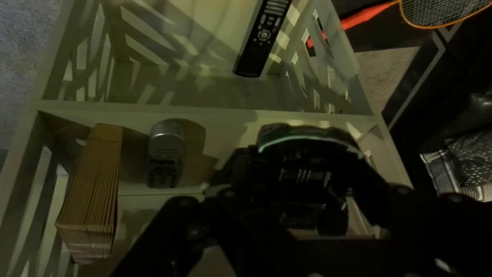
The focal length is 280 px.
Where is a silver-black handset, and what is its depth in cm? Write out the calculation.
Location: (166, 154)
Edge pixels: (147, 153), (185, 153)
Apparent span = 185 - 147 = 38 px
Actual span ~ 4.2 cm
Distance from the camera = focal length * actual span / apparent span = 280 * 4.2 / 38 = 30.9 cm
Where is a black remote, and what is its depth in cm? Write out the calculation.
Location: (265, 36)
Edge pixels: (250, 31), (274, 41)
Apparent span = sqrt((274 - 250)**2 + (41 - 31)**2) = 26 px
Actual span ~ 5.8 cm
Distance from the camera = focal length * actual span / apparent span = 280 * 5.8 / 26 = 62.5 cm
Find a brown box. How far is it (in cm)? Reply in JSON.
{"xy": [90, 192], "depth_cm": 25.9}
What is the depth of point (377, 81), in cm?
143.3
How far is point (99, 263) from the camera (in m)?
0.40
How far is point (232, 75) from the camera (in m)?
0.69
